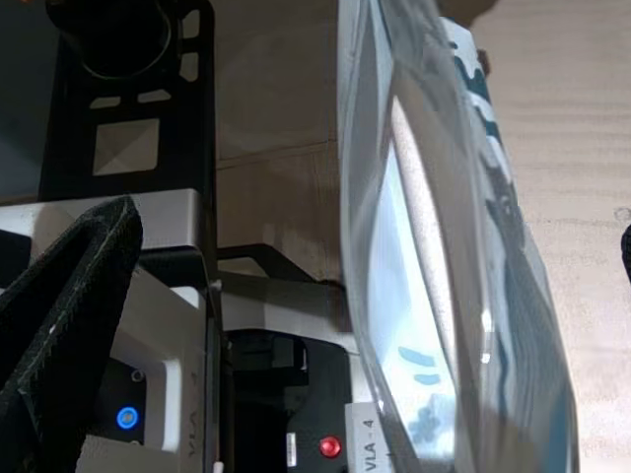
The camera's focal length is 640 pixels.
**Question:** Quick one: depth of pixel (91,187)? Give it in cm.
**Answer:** Somewhere near 54.6 centimetres.

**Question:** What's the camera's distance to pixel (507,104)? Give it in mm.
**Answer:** The camera is 349 millimetres from pixel (507,104).

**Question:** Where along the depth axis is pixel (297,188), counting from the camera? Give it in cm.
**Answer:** It's roughly 120.5 centimetres from the lens.

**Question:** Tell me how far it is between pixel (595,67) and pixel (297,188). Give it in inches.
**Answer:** My estimate is 34.6 inches.

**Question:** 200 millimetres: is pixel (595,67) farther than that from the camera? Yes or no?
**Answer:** Yes

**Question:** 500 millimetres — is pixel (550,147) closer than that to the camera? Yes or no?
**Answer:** Yes

